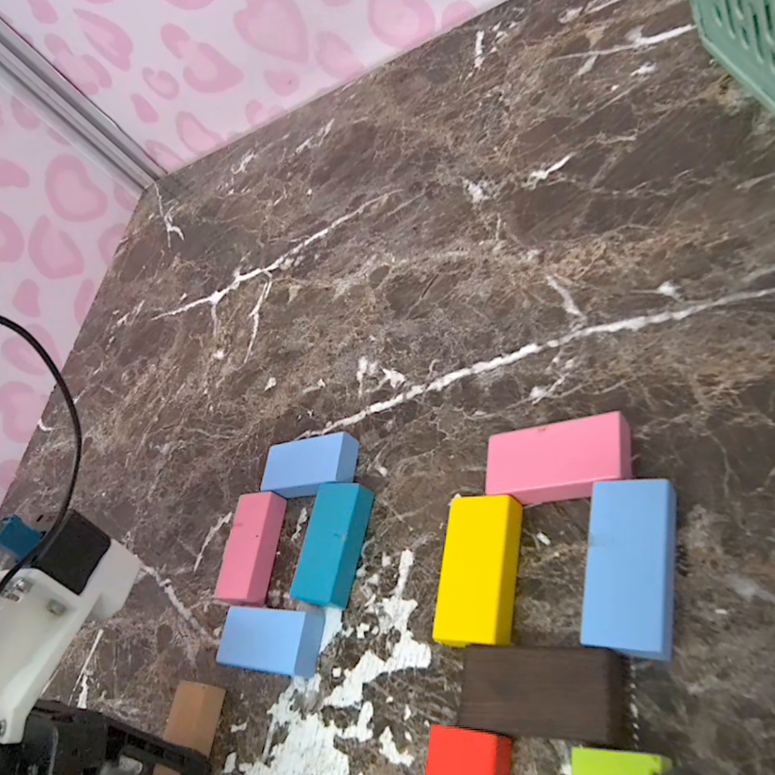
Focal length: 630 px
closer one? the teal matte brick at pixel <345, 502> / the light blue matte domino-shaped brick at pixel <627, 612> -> The light blue matte domino-shaped brick.
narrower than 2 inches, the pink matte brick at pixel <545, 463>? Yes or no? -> Yes.
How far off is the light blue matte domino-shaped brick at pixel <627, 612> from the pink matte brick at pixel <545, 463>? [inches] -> 3 inches.
